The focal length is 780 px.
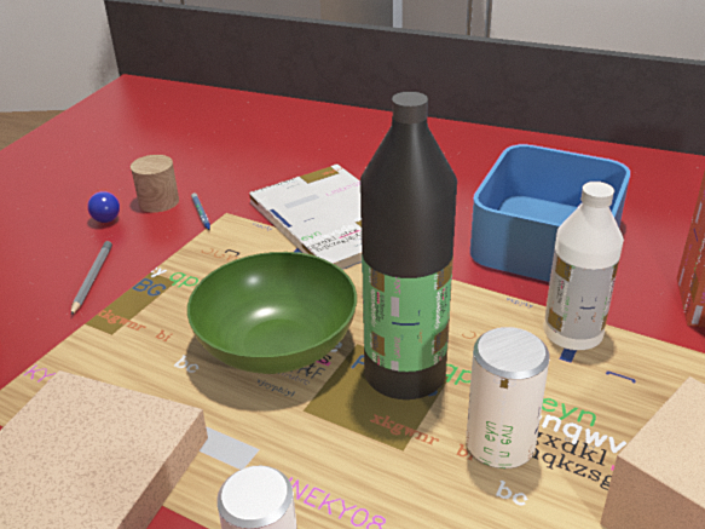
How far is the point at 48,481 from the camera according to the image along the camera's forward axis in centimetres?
67.6

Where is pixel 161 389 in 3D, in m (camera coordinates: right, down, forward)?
(-0.200, 0.130, 0.821)

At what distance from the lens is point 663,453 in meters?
0.618

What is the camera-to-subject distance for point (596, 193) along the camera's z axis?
30.13 inches

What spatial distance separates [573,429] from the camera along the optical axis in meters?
0.759

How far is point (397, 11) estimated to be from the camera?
198.0cm

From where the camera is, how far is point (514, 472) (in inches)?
28.29

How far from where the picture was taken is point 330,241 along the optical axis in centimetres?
100.8

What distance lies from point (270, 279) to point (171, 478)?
11.15 inches

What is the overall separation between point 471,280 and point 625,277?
19.2cm

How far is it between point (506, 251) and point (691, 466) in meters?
0.399

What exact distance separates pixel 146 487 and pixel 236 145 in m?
0.716

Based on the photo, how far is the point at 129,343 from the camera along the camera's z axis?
2.894 feet

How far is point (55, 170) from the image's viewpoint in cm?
122.1

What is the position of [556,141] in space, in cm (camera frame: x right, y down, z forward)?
(33.4, -20.2, 126.0)

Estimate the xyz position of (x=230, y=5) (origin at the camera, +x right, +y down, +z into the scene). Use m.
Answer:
(-0.440, -0.933, 2.798)
